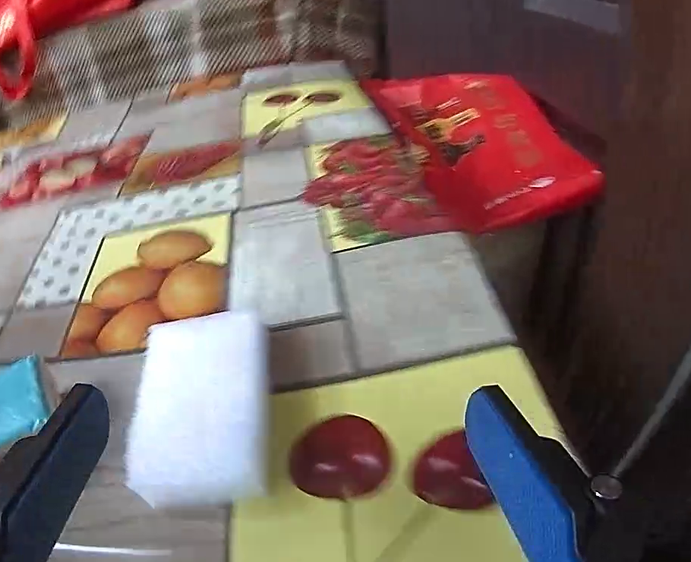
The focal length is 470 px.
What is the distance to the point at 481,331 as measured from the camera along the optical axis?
0.691 ft

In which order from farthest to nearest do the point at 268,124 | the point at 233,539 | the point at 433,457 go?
the point at 268,124 → the point at 433,457 → the point at 233,539

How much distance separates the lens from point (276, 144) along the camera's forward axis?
1.291 feet

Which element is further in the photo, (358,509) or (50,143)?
(50,143)

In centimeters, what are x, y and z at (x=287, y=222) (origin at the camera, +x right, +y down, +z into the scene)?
(-3.7, -3.8, 29.6)

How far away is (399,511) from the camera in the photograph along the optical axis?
0.492 ft

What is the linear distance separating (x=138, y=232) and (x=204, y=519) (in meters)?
0.22

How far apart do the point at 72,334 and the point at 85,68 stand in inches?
24.13

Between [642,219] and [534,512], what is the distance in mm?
260

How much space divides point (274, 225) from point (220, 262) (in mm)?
44

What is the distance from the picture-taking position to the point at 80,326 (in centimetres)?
24.0

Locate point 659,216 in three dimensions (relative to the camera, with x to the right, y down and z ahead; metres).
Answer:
(0.198, -0.036, 0.242)

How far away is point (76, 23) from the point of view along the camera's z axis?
594 millimetres

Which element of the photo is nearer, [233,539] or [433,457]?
[233,539]

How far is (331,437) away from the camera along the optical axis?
0.18 meters

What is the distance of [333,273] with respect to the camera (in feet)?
0.82

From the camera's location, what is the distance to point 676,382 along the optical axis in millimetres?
248
